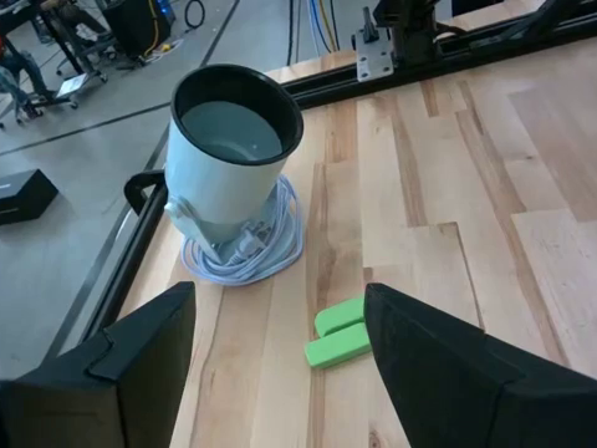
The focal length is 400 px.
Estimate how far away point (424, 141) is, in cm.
47.4
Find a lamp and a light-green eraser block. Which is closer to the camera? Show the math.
Lamp: at (235, 130), depth ~ 40.4 cm
Light-green eraser block: at (346, 342), depth ~ 32.4 cm
Comparison: 32.4 < 40.4
Answer: light-green eraser block
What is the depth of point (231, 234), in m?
0.41
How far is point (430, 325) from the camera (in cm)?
7.8
